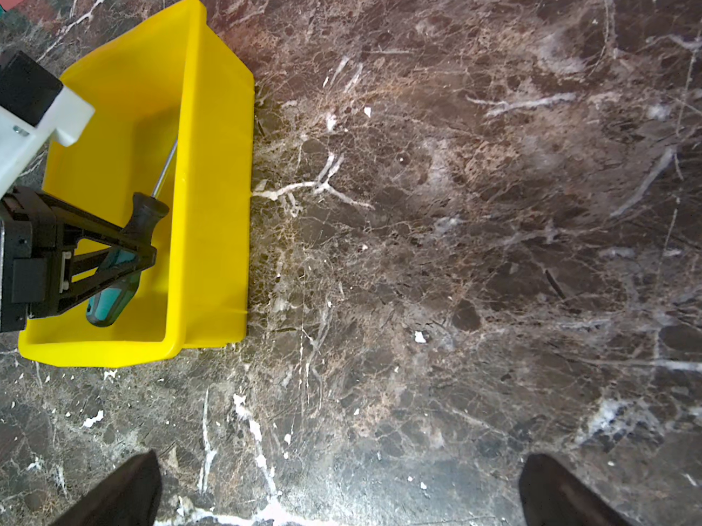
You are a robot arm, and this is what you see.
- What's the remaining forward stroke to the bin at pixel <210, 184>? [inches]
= 7.3
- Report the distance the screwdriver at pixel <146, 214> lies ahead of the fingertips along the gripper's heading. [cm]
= 21.0
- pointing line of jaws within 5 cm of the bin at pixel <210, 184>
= no
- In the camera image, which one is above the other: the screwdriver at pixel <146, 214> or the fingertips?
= the screwdriver at pixel <146, 214>
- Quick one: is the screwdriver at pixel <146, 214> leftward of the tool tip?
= yes
